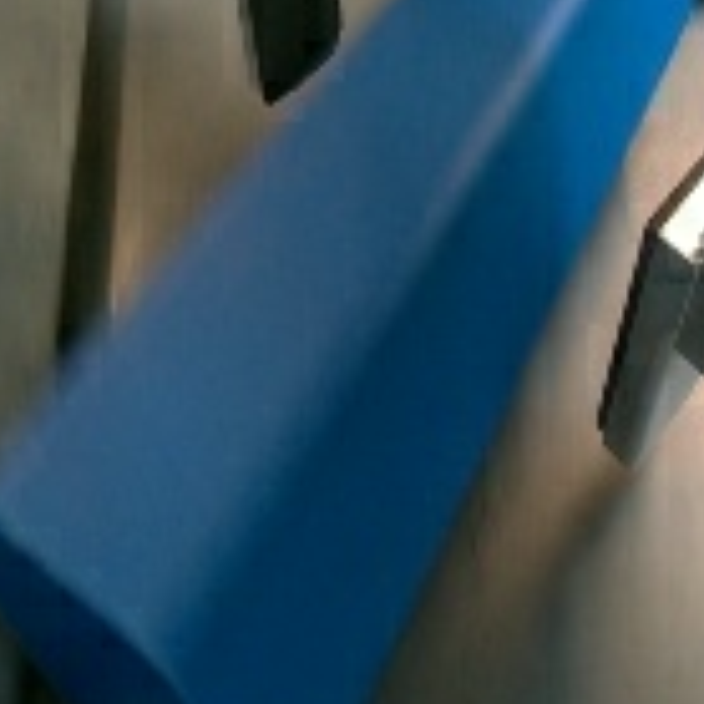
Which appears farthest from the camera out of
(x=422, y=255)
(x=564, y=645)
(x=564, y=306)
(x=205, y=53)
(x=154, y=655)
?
(x=205, y=53)

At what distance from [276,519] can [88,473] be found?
0.02 m

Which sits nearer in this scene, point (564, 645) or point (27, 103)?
point (564, 645)

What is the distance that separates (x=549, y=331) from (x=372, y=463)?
69 mm

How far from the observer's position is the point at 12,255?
140 mm

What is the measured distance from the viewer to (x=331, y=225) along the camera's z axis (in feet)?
0.33

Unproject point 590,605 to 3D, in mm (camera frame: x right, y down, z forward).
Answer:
(38, 30, 123)

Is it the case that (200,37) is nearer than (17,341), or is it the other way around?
(17,341)

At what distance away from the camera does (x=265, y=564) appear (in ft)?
0.27

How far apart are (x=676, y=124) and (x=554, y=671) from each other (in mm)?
111

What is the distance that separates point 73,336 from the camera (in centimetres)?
14.9

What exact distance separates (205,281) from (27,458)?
24 millimetres

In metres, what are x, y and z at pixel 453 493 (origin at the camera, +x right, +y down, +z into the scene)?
(0.014, 0.015, 0.107)

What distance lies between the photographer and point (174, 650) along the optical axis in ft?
0.25

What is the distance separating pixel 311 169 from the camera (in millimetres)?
105

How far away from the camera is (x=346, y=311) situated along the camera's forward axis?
9.2cm

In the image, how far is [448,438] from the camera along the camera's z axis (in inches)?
4.15

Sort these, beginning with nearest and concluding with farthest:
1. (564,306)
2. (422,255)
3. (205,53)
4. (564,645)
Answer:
(422,255) → (564,645) → (564,306) → (205,53)

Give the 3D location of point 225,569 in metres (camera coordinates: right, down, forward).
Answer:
(-0.012, 0.016, 0.079)

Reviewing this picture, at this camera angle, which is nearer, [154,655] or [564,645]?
[154,655]

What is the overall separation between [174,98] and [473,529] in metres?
0.11

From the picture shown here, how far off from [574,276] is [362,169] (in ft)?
0.23

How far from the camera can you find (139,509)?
81 millimetres
